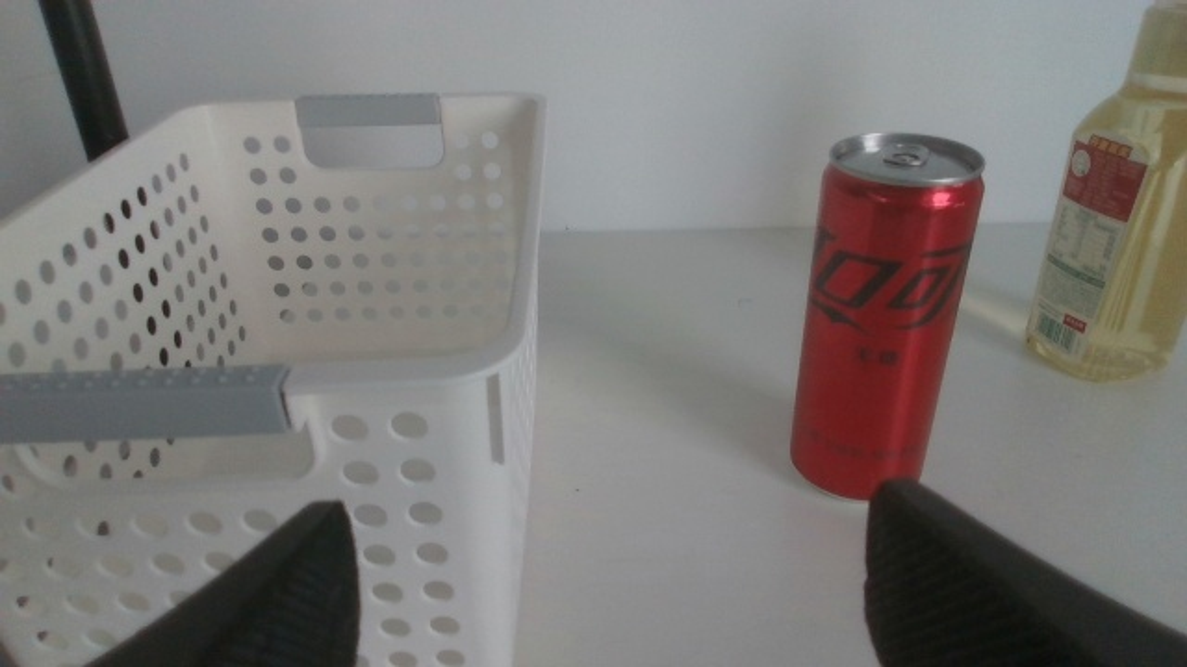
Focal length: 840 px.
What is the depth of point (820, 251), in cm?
32.3
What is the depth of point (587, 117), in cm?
58.2
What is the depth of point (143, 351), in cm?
35.7
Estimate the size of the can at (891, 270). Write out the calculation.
True span: about 15.1 cm
Edge pixels: (863, 498), (908, 134)
Span in the image = sqrt((908 - 863)^2 + (498 - 134)^2) = 367 px
